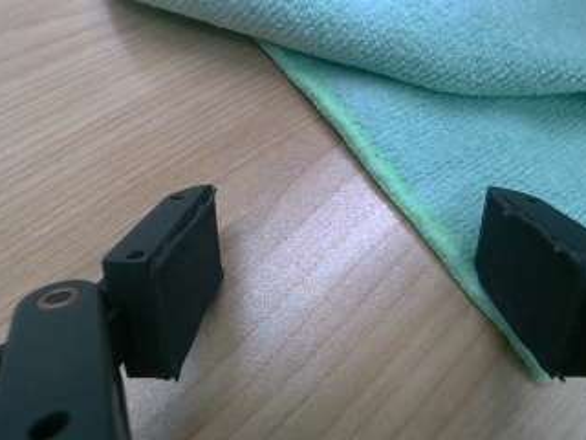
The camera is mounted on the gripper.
Measure the straight-line distance from pixel x=215, y=54 to pixel x=574, y=231.
A. 7.2 centimeters B. 11.9 centimeters
Answer:
B. 11.9 centimeters
Measure the straight-line distance from pixel x=381, y=79 to pixel x=312, y=374.
A. 5.2 centimeters B. 9.3 centimeters
Answer:
B. 9.3 centimeters
Measure the straight-line distance from pixel x=134, y=28 to pixel x=145, y=371.
A. 1.5 centimeters B. 6.1 centimeters C. 12.1 centimeters D. 3.0 centimeters
Answer:
C. 12.1 centimeters
Find the distance between pixel x=145, y=371 and the camera.
A. 1.9 centimeters B. 7.3 centimeters C. 14.3 centimeters D. 3.7 centimeters
Answer:
B. 7.3 centimeters
